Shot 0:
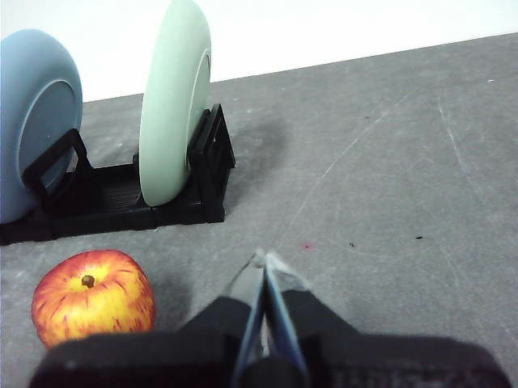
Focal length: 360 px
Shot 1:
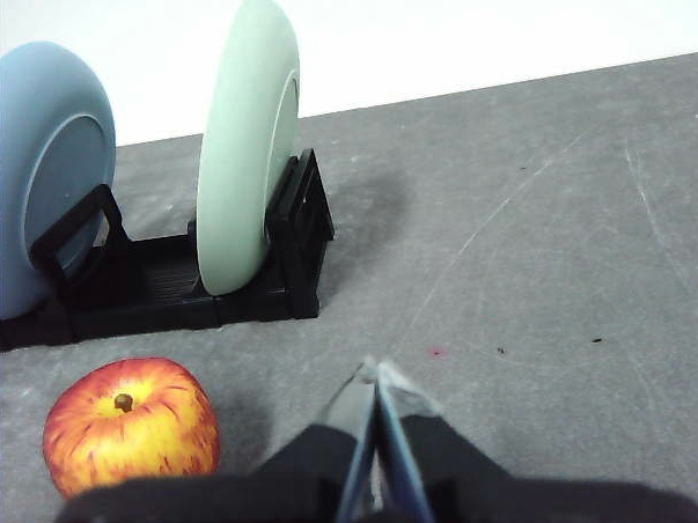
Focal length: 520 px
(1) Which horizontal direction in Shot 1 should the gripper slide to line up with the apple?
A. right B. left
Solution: B. left
